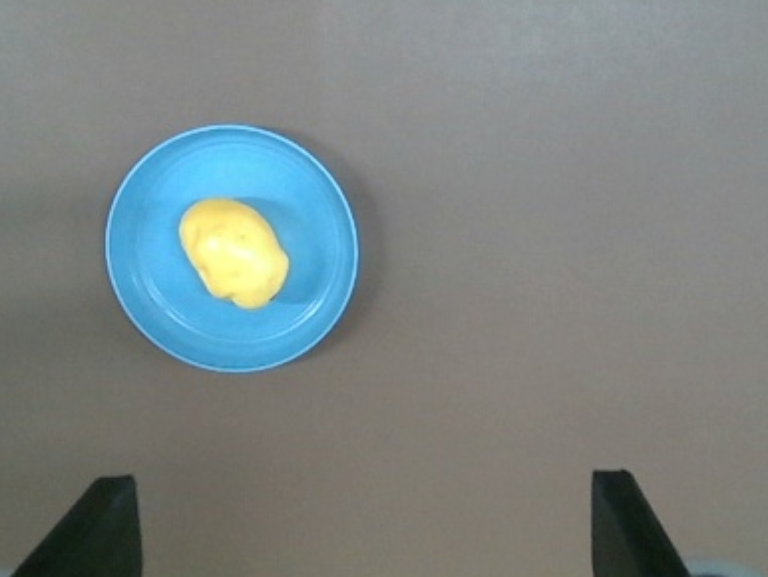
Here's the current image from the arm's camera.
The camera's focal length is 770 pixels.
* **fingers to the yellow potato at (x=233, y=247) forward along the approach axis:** 41 centimetres.
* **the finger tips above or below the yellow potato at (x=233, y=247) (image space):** Below.
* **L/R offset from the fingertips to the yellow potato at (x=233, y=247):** 12 centimetres left.
